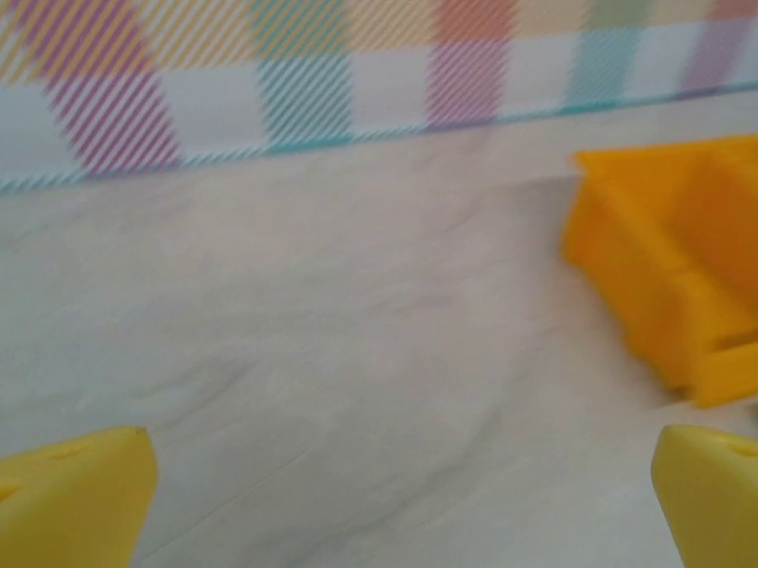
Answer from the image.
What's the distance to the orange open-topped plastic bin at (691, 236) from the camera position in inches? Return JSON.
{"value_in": 15.6}
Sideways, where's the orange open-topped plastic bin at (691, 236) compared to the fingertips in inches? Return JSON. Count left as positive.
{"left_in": -9.2}
